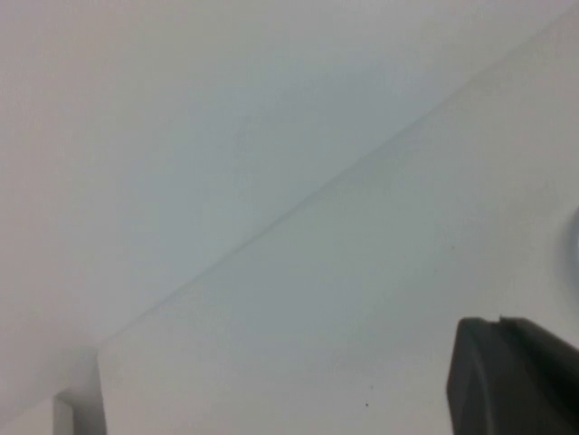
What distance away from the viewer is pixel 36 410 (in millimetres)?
624

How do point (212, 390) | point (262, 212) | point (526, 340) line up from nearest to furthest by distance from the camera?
point (526, 340) → point (212, 390) → point (262, 212)

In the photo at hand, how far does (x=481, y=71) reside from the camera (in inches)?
24.87

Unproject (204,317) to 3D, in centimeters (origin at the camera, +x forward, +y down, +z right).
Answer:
(58.8, 10.1, -9.3)

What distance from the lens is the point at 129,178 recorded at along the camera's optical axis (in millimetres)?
532

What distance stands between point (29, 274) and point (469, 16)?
0.52m

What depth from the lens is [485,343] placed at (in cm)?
10.1

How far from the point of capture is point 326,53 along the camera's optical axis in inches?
21.41

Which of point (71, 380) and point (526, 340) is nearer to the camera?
point (526, 340)

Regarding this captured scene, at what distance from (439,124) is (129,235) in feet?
1.16

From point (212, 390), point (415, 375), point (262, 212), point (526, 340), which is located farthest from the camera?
point (262, 212)

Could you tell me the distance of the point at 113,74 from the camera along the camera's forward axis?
475 millimetres

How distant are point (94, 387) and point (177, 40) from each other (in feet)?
1.37

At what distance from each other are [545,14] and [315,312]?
1.405 feet

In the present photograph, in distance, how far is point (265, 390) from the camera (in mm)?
485

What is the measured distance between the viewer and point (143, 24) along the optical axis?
0.46m

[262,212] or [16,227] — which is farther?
[262,212]

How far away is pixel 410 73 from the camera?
595 millimetres

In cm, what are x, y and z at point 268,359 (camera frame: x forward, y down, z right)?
(50.7, 12.5, -2.2)

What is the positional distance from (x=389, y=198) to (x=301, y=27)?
0.625ft

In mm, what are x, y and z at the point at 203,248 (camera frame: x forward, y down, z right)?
(609, 29, -98)

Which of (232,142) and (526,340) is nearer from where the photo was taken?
(526,340)

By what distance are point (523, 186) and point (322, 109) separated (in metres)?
0.21
